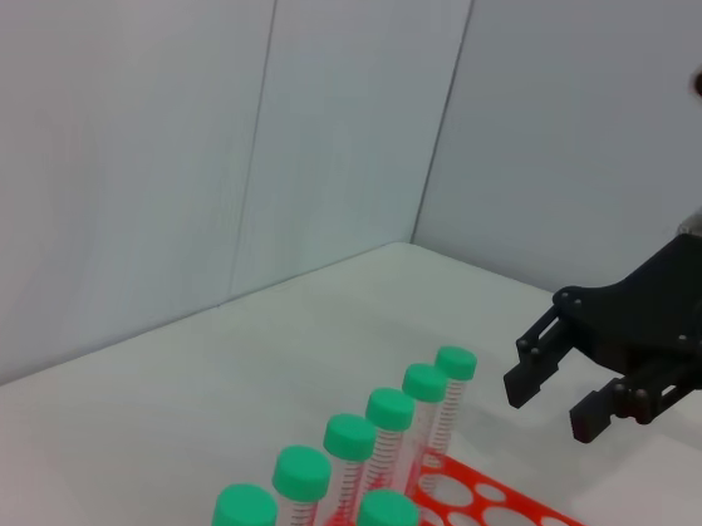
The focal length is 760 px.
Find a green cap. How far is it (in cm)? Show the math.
Pixel: (245, 514)
Edge pixels: (215, 510), (276, 522)
Size in the image = √((276 − 215)² + (522 − 510)²) = 62 px
Actual size ≈ 2.0 cm
Distance from the camera = focal length × actual size / size in the image = 760 × 2.0 / 62 = 24.5 cm
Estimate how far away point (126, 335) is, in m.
0.603
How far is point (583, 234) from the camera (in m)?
0.905
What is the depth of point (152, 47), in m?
0.517
